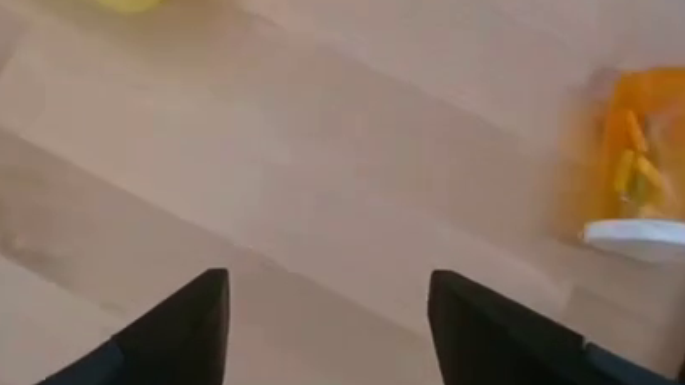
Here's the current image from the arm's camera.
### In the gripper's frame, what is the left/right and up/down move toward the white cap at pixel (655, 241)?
Move the gripper 12.4 cm right and 2.8 cm down.

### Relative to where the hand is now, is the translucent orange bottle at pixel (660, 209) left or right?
Confirmed: right.

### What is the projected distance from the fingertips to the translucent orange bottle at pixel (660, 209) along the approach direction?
9.0 cm along the approach axis.

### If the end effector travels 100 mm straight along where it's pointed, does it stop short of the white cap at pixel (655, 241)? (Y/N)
N.

